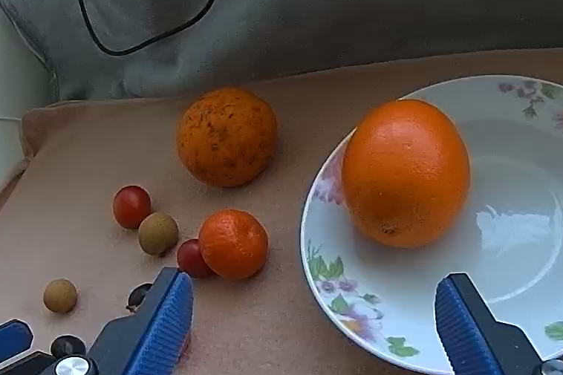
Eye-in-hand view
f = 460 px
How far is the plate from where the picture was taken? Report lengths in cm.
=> 20.2cm.
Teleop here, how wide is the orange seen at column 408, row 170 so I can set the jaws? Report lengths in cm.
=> 6.1cm.
